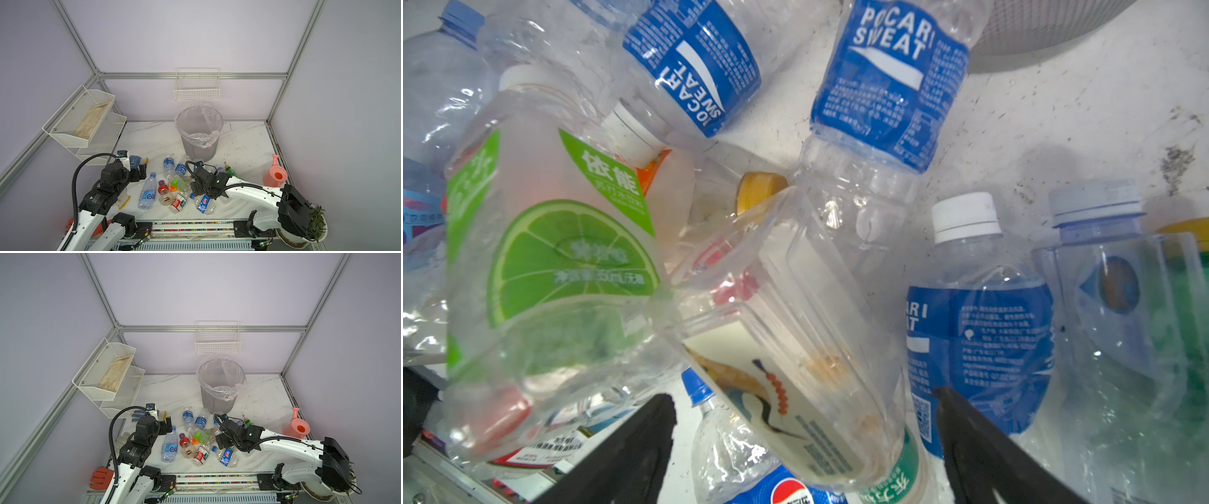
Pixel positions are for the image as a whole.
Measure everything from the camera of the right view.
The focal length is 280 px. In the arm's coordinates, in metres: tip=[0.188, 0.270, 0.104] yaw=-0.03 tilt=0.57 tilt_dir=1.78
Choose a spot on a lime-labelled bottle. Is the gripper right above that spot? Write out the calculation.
Lime-labelled bottle: at (569, 262)
Going straight down, the gripper lands at: (798, 404)
Gap right in the picture ~ -0.068 m
Gap up in the picture ~ 0.045 m
Picture right, in the arm's axes = (cos(yaw), sin(yaw)) = (cos(-0.03), sin(-0.03)) = (1.000, -0.030)
Picture up, in the arm's axes = (-sin(yaw), cos(yaw)) = (0.030, 1.000)
Move = gap right * picture right + gap up * picture up = -0.068 * (1.000, -0.030) + 0.045 * (0.030, 1.000) = (-0.067, 0.047) m
Goal = tip + move = (0.188, 0.270) + (-0.067, 0.047) = (0.121, 0.317) m
Distance to move = sqrt((-0.067)**2 + 0.047**2) = 0.082 m
Lined up (within 0.02 m)? 0.082 >= 0.02, so no
